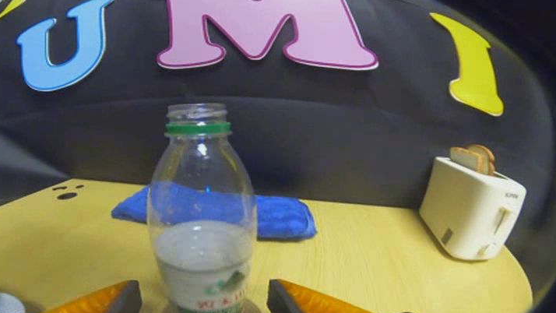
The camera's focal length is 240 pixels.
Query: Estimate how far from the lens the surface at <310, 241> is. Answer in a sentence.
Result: The range from the camera to the surface at <310, 241> is 0.322 m.
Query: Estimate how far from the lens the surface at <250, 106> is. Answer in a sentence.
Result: The range from the camera to the surface at <250, 106> is 0.414 m.
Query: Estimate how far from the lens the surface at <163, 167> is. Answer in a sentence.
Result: The range from the camera to the surface at <163, 167> is 0.121 m.
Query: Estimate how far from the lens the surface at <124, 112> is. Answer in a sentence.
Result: The range from the camera to the surface at <124, 112> is 0.407 m.
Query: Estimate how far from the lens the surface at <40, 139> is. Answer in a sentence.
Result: The range from the camera to the surface at <40, 139> is 0.404 m.
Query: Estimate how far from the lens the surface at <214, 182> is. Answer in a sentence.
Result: The range from the camera to the surface at <214, 182> is 0.122 m.
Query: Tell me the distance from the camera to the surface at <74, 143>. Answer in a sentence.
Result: Relative to the camera, the surface at <74, 143> sits at a depth of 0.427 m.
